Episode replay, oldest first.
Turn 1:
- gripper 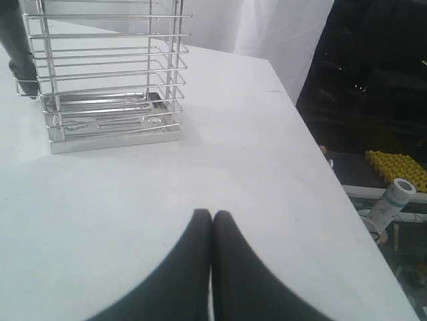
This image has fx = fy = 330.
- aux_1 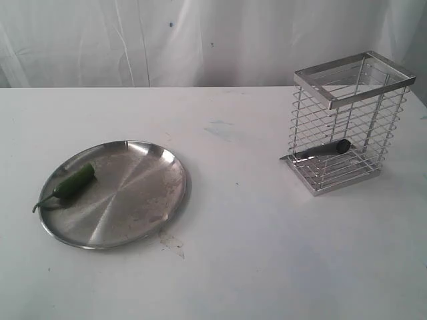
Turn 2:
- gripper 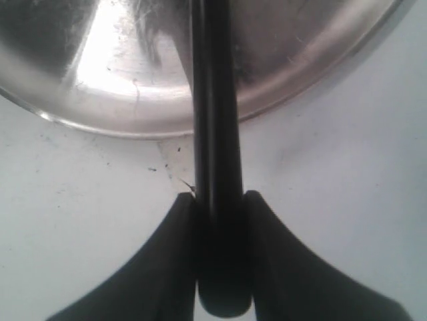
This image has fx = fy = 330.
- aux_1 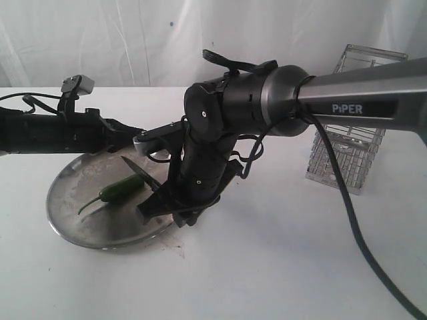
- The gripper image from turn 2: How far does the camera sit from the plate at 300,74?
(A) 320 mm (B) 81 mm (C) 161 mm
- (C) 161 mm
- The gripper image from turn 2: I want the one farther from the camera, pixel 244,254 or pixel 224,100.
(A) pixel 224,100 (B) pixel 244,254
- (A) pixel 224,100
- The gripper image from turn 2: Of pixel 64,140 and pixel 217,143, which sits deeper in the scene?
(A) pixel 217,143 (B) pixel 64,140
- (B) pixel 64,140
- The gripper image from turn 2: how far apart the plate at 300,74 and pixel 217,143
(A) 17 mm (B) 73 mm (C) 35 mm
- (B) 73 mm
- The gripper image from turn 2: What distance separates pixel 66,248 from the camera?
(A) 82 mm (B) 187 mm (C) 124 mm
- (B) 187 mm
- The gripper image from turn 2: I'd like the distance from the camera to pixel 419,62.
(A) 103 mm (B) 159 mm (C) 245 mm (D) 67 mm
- (B) 159 mm
